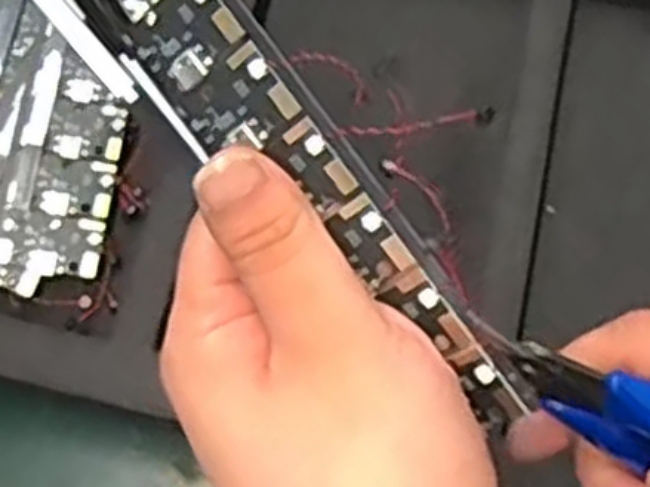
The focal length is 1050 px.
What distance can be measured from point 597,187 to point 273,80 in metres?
0.184

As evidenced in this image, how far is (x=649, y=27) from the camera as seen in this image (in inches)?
16.27

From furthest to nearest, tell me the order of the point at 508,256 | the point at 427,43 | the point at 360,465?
the point at 427,43, the point at 508,256, the point at 360,465

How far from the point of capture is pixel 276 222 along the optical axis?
23.8 centimetres

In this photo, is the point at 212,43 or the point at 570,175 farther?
the point at 570,175

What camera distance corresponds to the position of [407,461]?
0.758 ft

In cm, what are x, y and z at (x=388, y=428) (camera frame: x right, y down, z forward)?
(1.4, 4.0, 23.0)

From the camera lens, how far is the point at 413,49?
418mm

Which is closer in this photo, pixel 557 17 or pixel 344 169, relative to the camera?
pixel 344 169

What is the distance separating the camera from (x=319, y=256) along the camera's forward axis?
0.784ft

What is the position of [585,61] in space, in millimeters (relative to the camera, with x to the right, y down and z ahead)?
(99, -69, 402)

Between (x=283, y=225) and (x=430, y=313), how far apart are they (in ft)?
0.137

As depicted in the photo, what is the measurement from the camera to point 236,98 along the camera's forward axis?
0.819 feet

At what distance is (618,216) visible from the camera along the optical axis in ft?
1.272

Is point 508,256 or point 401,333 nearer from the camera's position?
point 401,333

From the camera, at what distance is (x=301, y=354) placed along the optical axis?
234 millimetres

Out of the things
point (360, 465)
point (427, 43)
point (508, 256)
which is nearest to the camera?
point (360, 465)

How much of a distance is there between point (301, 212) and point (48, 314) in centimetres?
15.9

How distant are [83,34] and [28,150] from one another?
0.442ft

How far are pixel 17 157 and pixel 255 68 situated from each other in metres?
0.164

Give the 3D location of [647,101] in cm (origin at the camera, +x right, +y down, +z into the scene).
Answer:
(12.2, -5.4, 40.3)

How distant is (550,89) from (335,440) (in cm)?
19.8

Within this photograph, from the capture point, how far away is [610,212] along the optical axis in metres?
0.388
